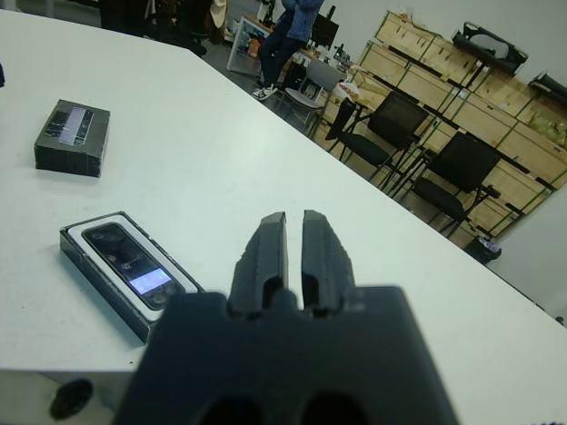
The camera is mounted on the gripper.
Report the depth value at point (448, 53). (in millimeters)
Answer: 2476 mm
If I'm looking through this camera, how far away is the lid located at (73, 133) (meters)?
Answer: 0.286 m
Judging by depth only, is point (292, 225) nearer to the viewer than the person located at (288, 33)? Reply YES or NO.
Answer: YES
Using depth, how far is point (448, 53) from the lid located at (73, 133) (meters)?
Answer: 3.106 m
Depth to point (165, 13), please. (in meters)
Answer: 2.326 m
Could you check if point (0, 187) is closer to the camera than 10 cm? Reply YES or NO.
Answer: NO
